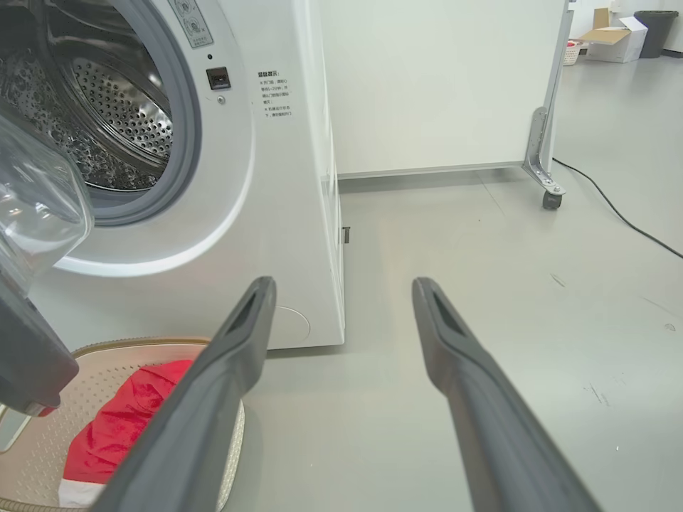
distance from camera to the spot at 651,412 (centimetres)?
49.1 cm, roughly.

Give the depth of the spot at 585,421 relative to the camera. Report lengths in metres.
It's roughly 0.492 m from the lens.

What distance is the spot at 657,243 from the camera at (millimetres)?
Estimated at 818 mm.

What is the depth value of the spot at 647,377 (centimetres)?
The spot at 647,377 sits about 53.8 cm away.

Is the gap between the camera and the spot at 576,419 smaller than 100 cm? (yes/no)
Yes

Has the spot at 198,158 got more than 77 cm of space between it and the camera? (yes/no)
No

